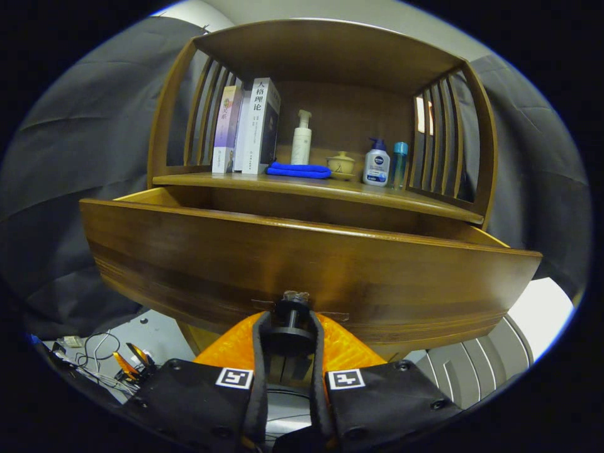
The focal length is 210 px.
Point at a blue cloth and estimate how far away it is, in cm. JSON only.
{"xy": [316, 172], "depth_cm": 41.6}
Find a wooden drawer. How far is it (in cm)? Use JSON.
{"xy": [204, 250], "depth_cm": 14.0}
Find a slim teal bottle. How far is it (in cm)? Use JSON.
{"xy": [399, 150], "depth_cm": 42.2}
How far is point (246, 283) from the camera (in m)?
0.15
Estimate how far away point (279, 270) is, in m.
0.14
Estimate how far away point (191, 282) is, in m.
0.15
